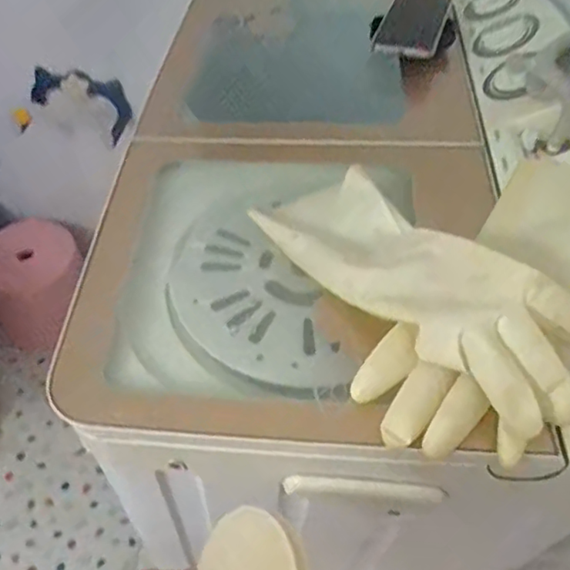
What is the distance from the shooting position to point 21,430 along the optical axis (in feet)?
4.49

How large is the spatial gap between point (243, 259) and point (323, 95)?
0.44 metres

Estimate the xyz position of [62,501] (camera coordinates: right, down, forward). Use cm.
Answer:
(-50.2, 48.9, 128.7)

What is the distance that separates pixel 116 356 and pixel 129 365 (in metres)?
0.01

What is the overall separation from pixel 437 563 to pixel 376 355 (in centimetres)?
46.4

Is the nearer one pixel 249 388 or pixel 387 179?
pixel 249 388

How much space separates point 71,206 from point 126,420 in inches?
51.38

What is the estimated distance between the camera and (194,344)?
491 millimetres

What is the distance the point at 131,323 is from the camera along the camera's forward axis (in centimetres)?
50.7

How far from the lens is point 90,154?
4.926 ft

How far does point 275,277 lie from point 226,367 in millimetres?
103

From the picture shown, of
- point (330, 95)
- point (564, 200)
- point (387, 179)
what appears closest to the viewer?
point (564, 200)

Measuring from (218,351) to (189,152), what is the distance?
261mm

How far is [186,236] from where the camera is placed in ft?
1.90

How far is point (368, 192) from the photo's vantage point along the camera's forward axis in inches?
22.28

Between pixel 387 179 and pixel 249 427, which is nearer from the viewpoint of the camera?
pixel 249 427

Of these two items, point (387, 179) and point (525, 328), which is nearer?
point (525, 328)

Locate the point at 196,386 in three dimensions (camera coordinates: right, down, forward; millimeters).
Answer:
(-73, 82, 465)

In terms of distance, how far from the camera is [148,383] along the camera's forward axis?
46.7cm

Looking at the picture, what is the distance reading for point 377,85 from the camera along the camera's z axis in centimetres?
87.9

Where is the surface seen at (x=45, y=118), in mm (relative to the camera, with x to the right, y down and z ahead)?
(-558, -388, 1305)

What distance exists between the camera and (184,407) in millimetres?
445

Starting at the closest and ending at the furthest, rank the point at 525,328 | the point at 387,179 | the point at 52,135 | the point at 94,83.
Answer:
the point at 525,328, the point at 387,179, the point at 94,83, the point at 52,135
